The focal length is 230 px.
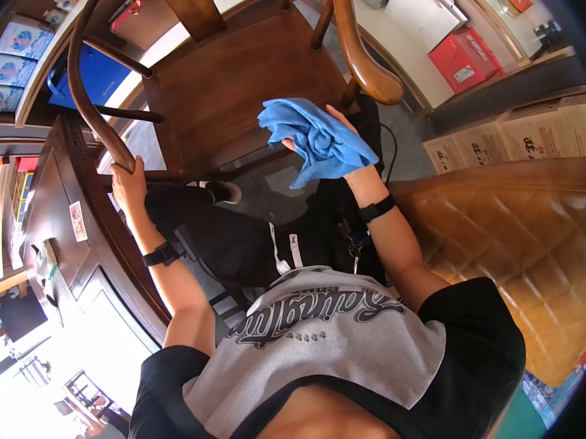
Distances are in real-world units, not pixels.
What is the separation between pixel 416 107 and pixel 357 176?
761 mm

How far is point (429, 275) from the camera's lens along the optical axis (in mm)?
265

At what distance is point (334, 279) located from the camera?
32.0 centimetres

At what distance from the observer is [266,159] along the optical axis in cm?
94.8

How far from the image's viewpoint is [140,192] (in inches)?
12.91

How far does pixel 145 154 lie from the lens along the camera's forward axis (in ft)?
3.226

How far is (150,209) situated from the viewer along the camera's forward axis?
60.1 centimetres

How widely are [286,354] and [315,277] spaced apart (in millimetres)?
152

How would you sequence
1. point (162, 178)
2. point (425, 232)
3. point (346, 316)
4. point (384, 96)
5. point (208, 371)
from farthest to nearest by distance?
point (162, 178) → point (425, 232) → point (384, 96) → point (346, 316) → point (208, 371)

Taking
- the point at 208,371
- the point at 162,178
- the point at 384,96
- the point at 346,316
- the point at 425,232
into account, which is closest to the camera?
the point at 208,371

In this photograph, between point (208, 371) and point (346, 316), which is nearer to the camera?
point (208, 371)

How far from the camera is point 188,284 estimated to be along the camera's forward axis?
1.087ft

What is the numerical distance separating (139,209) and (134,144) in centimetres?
95.6

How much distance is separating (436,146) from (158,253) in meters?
1.099

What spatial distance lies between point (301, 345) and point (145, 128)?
1.267 m

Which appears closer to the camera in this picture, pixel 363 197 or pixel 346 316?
pixel 346 316

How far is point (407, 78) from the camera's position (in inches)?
28.00

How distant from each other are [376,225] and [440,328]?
23.6 cm

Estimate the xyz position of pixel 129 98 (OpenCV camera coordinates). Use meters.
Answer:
(-0.735, -0.563, 0.712)

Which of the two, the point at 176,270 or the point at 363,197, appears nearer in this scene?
the point at 176,270

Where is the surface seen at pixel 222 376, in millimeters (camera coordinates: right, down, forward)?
(-64, 152, 169)

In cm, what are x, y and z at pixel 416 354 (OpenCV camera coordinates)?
(10.5, 11.0, 14.0)

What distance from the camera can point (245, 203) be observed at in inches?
39.88
